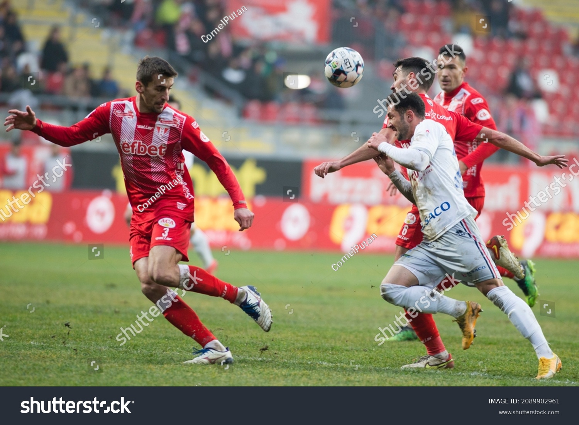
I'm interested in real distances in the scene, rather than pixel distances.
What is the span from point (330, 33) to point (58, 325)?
17.9m

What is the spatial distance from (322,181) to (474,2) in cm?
1148

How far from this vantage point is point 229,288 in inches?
233

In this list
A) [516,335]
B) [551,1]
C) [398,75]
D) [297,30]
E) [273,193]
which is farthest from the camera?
[551,1]

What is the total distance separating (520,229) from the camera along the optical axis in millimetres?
17922

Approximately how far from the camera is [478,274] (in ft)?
18.4

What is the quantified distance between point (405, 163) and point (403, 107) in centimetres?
51

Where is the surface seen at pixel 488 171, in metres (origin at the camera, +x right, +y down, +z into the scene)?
(5.13, -1.07, 18.80)

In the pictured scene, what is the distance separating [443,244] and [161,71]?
2558 mm

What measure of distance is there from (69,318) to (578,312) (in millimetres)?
7038

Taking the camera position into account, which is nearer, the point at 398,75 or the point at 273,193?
the point at 398,75

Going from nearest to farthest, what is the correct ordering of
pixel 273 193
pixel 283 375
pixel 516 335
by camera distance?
1. pixel 283 375
2. pixel 516 335
3. pixel 273 193

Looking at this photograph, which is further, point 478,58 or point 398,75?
point 478,58

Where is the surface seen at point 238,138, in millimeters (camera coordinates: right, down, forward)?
(-1348, -1958, 19312)

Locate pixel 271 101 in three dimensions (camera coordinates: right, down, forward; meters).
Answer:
(-0.52, -3.18, 20.91)

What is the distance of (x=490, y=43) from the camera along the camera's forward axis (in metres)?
26.0

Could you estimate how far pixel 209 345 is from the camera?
577 centimetres

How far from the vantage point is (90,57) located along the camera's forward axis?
19969mm

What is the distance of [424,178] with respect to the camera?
18.7 ft

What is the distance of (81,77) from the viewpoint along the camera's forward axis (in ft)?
59.3

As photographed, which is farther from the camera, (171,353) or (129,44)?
(129,44)

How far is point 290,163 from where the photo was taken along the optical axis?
18.0 m

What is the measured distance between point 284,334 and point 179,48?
14.4 metres
